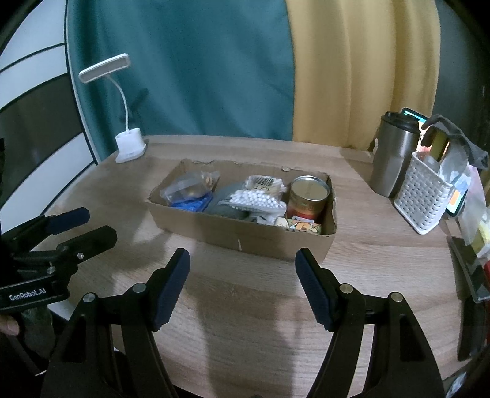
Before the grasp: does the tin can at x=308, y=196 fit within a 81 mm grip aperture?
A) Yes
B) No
A

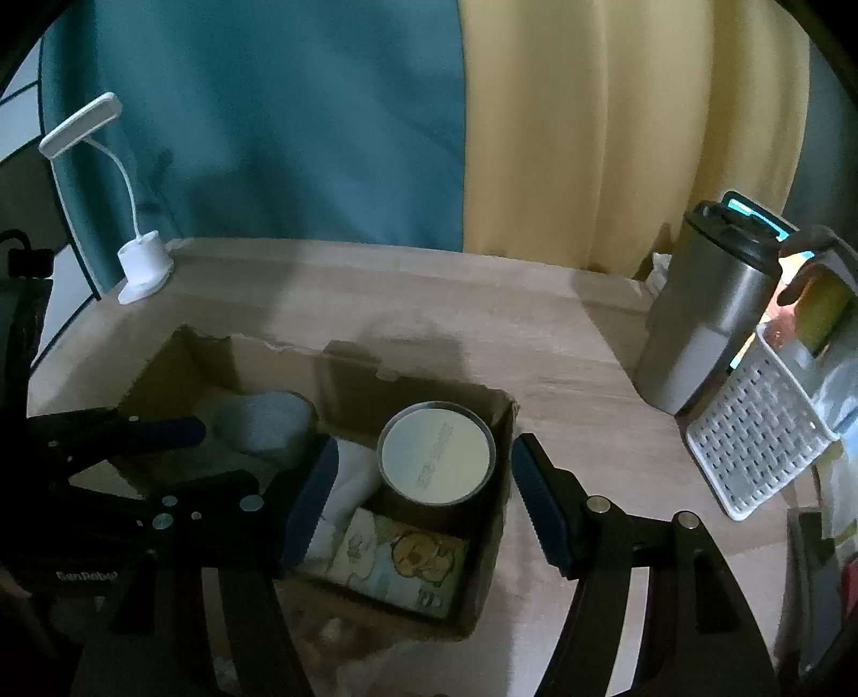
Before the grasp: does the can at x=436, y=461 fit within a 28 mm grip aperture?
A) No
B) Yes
A

